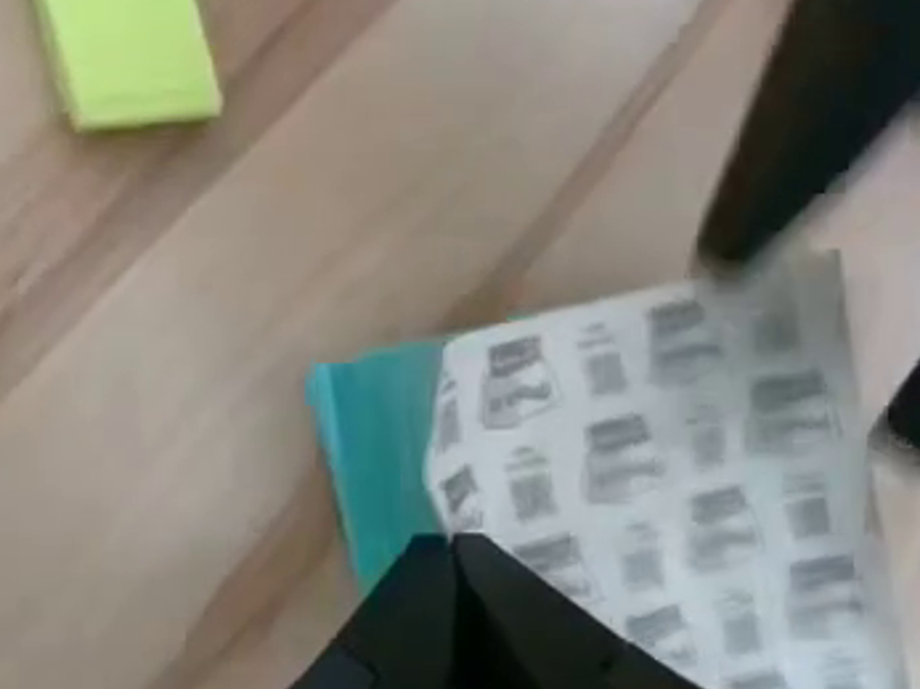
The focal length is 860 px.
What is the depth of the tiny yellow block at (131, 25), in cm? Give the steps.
Real size ≈ 2.0 cm
Opposite edges: (48, 44), (198, 10)
Apparent size = √((198 - 48)² + (44 - 10)²) = 154 px
Depth = focal length × real size / apparent size = 860 × 2.0 / 154 = 11.2 cm
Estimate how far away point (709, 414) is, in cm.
13.6
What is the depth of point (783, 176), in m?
0.10
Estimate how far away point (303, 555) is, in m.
0.12
